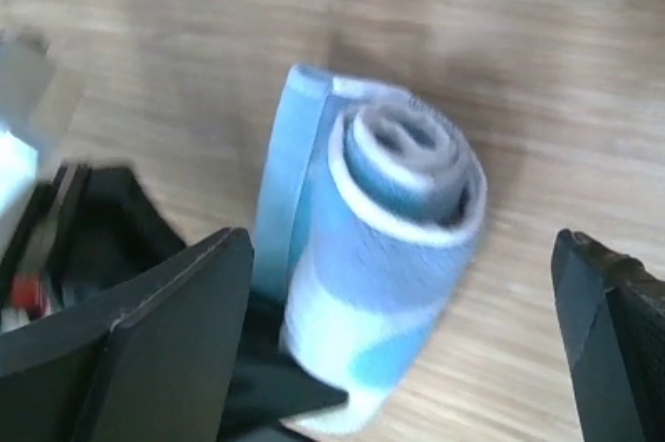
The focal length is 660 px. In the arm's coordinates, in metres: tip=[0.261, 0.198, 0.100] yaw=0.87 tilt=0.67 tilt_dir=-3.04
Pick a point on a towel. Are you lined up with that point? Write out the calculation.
Towel: pixel (372, 190)
Where the gripper would land if lowered straight down: (531, 125)
Gap right in the image ≈ -0.028 m
Gap up in the image ≈ -0.008 m
Image right, in the arm's axes = (cos(yaw), sin(yaw)) = (cos(0.87), sin(0.87)) = (0.645, 0.764)
Image up, in the arm's axes = (-sin(yaw), cos(yaw)) = (-0.764, 0.645)
Move = gap right · image right + gap up · image up = -0.028 · (0.645, 0.764) + (-0.008) · (-0.764, 0.645) = (-0.012, -0.027) m
Goal = tip + move = (0.261, 0.198) + (-0.012, -0.027) = (0.249, 0.171) m
Distance to move = √((-0.012)² + (-0.027)²) = 0.030 m
Lined up (within 0.02 m)? 0.030 ≥ 0.02, so no
